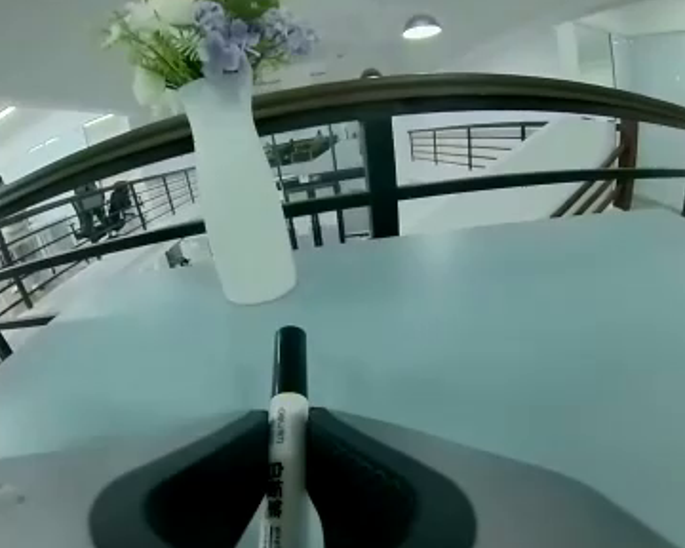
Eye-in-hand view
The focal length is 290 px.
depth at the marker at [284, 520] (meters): 0.082
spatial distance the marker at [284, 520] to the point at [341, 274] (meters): 0.295
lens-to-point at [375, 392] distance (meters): 0.191
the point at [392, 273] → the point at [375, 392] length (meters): 0.185
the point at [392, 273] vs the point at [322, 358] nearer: point at [322, 358]
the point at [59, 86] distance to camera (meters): 1.915
